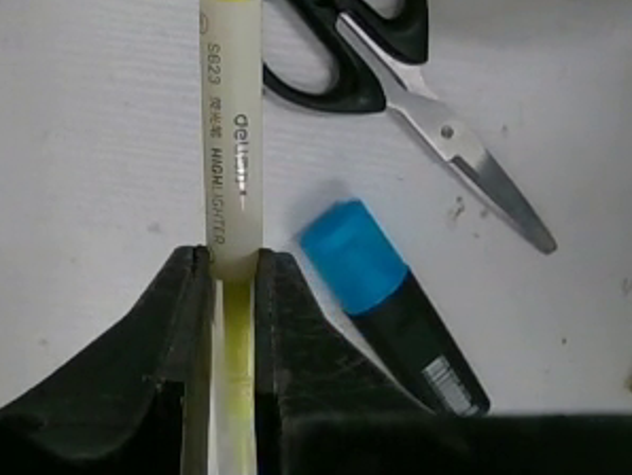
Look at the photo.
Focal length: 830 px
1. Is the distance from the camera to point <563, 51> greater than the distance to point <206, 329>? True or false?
True
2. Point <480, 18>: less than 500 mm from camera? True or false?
True
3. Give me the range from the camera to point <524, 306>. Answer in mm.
330
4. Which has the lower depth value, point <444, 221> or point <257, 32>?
point <257, 32>
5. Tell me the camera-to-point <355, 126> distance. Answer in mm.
283
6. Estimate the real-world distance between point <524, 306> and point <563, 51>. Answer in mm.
99
